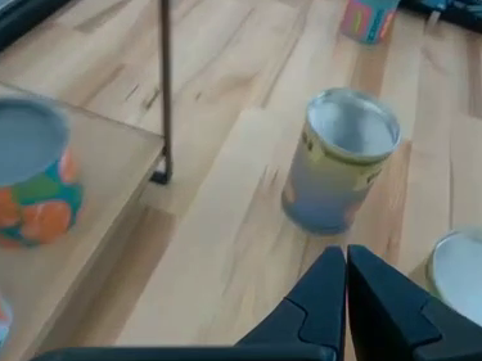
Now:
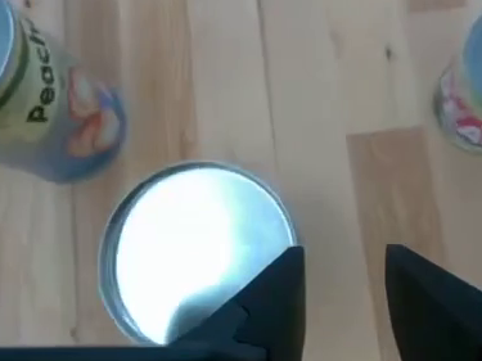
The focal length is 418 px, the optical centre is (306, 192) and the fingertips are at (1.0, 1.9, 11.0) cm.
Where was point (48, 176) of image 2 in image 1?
[308, 221]
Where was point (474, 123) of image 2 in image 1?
out of view
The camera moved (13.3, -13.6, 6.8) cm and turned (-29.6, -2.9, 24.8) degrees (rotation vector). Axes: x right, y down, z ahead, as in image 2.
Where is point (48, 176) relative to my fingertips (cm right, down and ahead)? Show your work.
In image 1: (308, 221)
Lens distortion: small
Corrected for the turn = (308, 221) rotated by (29.6, 2.9, -24.8) degrees = (293, -10)
Parallax in x = 293 - 48 = 245 px
Pixels from centre = 293 - 306 = -13 px
Depth = (focal length * move right - pixels from centre * move ahead) / parallax = (418 * 13.3 - (-13) * 6.8) / 245 = (5559.4 - (-88.4)) / 245 = 5647.8 / 245 = 23.1 cm
Right of the camera = (x - centre x) * depth / focal length = (48 - 306) * 23.1 / 418 = -14.3 cm
Down from the camera = (y - centre y) * depth / focal length = (176 - 192) * 23.1 / 418 = -0.9 cm
Offset = (right, down, depth) - fingertips = (-14.3, -0.9, 23.1) - (1.0, 1.9, 11.0) = (-15.3, -2.8, 12.1) cm
Between the fingers? no
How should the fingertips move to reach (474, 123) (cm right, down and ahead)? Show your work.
In image 1: out of view, so can't triangulate
Estimated depth: about 21.5 cm
Right of the camera = (x - centre x) * depth / focal length = (474 - 306) * 21.5 / 418 = 8.6 cm
Down from the camera = (y - centre y) * depth / focal length = (123 - 192) * 21.5 / 418 = -3.5 cm
Offset = (right, down, depth) - fingertips = (8.6, -3.5, 21.5) - (1.0, 1.9, 11.0) = (7.6, -5.4, 10.5) cm
Between the fingers? no
